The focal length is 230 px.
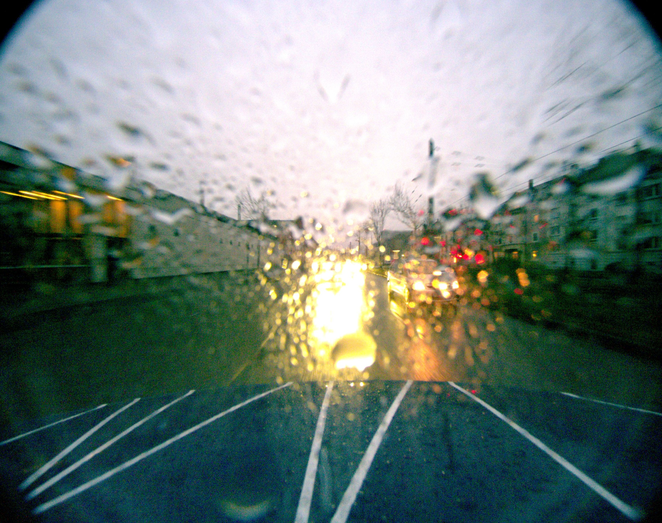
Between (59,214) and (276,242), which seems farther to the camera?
(276,242)

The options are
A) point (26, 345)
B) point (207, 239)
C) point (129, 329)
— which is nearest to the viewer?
point (26, 345)

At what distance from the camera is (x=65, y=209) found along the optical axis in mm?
14185

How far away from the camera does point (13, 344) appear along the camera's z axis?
4.32m

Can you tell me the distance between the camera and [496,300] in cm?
811

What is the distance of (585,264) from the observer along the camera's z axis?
114 ft

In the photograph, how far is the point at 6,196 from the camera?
1292 centimetres

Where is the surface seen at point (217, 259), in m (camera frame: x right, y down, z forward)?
(-11.95, -0.46, 24.22)

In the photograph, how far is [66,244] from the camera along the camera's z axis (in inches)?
559

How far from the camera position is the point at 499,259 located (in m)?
51.2

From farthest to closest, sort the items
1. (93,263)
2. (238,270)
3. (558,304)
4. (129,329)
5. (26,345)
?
(238,270) > (93,263) > (558,304) > (129,329) > (26,345)

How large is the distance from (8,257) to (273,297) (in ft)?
52.7

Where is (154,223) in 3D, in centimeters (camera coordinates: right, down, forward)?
(-1207, -276, 1579)

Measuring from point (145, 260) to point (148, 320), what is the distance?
11.6 m

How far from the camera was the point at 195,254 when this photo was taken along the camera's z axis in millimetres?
20431

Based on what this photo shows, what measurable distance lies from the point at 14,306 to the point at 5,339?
4.47m

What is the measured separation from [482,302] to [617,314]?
3043 millimetres

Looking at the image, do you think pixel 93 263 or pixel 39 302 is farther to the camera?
pixel 93 263

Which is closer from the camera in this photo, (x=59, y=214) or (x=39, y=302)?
(x=39, y=302)

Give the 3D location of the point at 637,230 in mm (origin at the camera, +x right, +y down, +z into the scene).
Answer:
(17647, -1958, 13422)

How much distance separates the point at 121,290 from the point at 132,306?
4725 millimetres

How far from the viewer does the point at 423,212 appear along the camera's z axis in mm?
17725

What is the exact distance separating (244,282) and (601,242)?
47.3 metres
